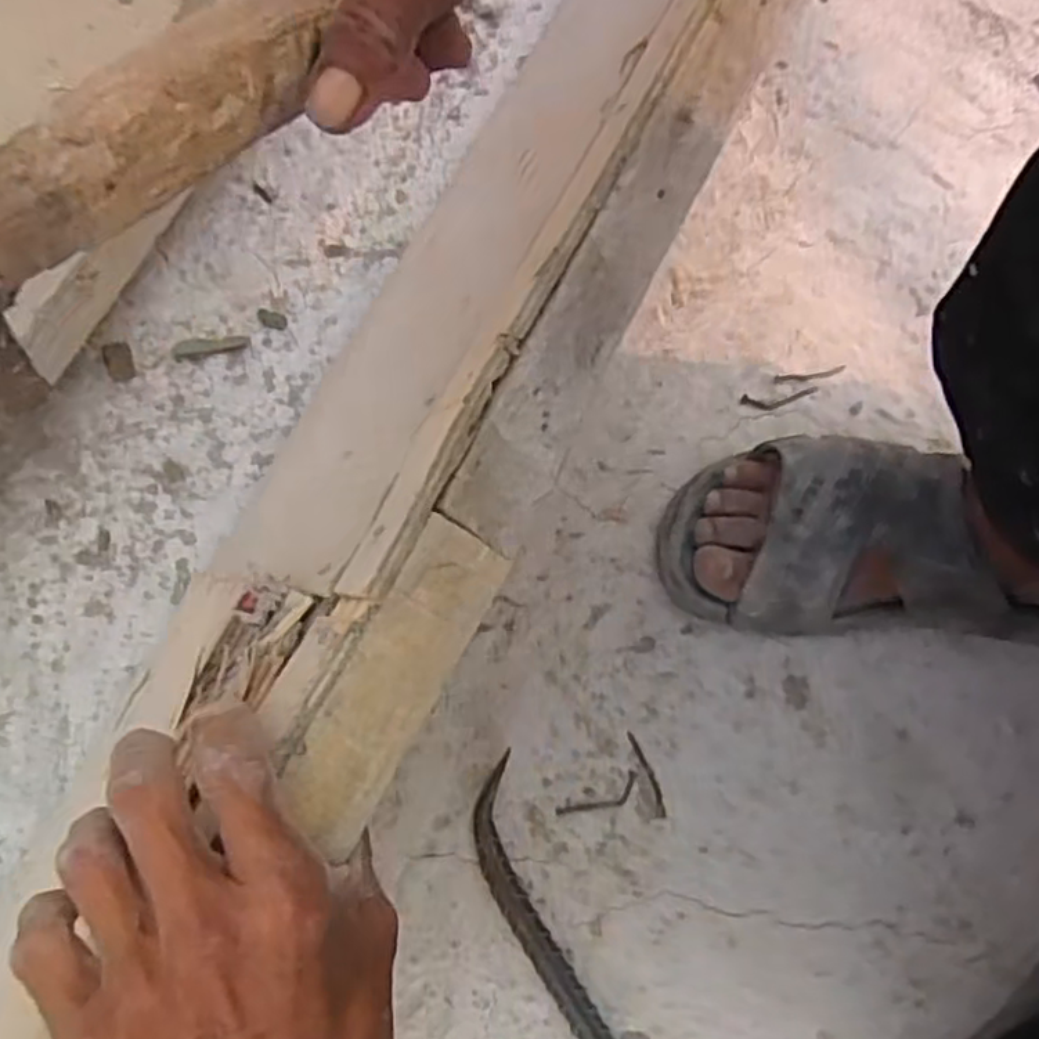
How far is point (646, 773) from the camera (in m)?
0.48
